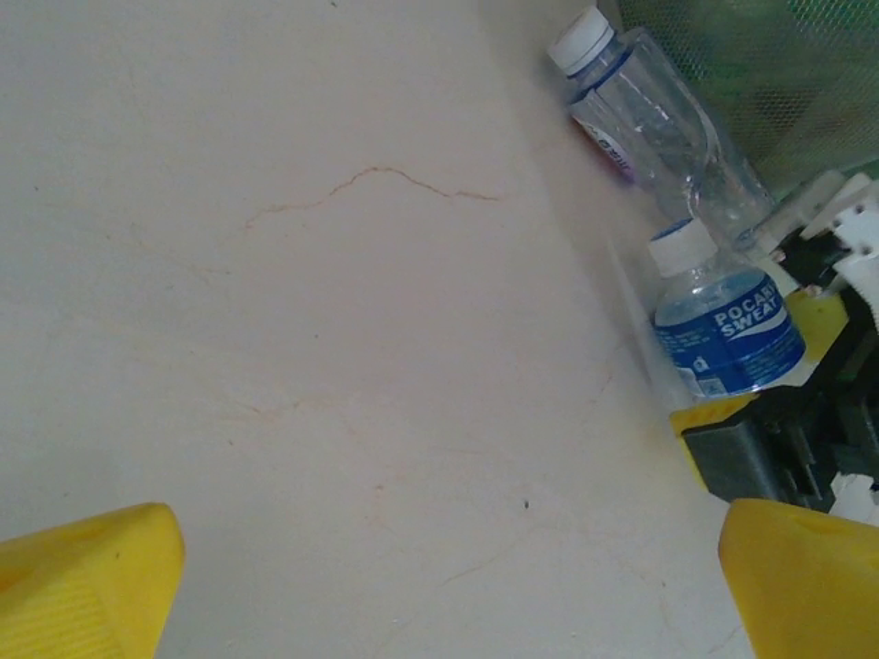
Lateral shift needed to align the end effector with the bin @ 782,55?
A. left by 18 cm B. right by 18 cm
B
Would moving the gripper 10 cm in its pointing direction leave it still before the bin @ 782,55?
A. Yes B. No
A
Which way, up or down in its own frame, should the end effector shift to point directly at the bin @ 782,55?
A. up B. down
A
